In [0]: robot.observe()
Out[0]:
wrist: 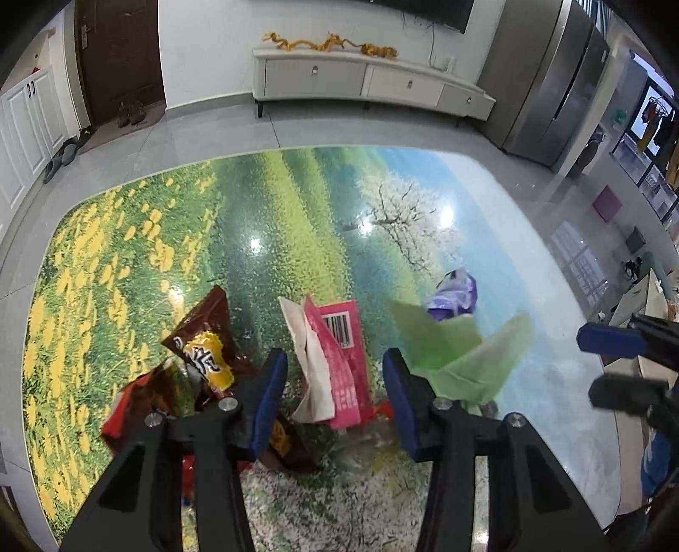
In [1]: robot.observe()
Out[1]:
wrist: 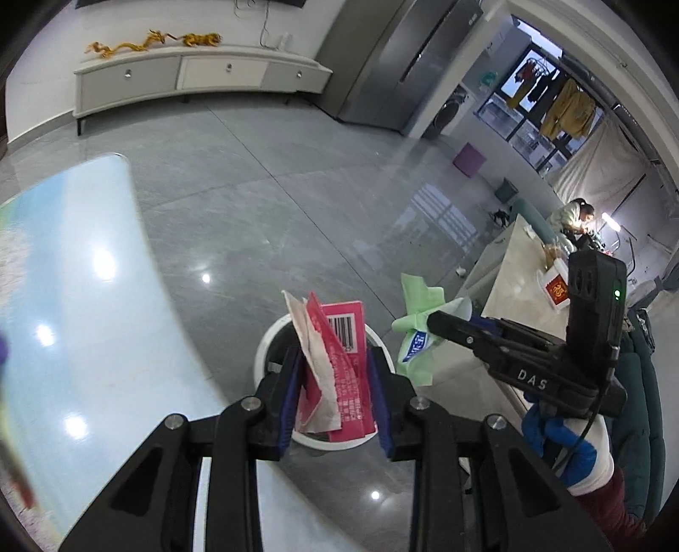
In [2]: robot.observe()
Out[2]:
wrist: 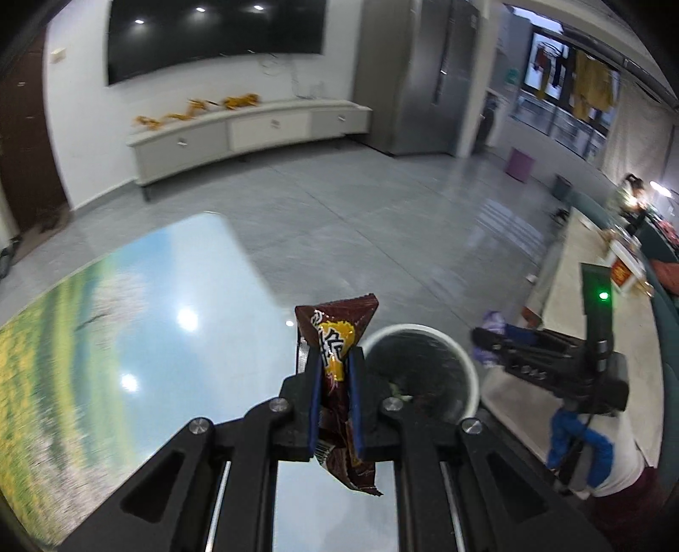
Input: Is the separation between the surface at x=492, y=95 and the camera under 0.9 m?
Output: no
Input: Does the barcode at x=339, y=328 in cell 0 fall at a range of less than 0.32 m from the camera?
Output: yes
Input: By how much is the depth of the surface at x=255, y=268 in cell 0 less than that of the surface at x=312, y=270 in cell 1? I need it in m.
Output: 0.695 m
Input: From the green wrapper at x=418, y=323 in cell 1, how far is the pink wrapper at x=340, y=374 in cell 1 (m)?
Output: ~0.101 m
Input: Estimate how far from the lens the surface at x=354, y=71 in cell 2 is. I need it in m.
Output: ~1.736 m
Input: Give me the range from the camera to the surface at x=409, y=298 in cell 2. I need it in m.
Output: ~0.928 m
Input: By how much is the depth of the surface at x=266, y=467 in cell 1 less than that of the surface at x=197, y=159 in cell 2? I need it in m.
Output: 1.203 m
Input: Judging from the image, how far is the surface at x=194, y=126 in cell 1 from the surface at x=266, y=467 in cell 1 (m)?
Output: ~1.540 m
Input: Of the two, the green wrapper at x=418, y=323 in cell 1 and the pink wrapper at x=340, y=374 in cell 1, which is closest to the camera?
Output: the pink wrapper
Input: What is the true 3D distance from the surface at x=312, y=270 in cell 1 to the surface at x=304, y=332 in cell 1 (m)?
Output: ~0.760 m
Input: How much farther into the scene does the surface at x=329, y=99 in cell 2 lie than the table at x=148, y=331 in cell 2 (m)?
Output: ~1.617 m
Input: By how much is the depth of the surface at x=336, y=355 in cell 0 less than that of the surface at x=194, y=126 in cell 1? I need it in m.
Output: 0.944 m
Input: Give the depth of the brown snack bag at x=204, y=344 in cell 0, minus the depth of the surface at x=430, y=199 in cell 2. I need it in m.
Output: -1.416 m
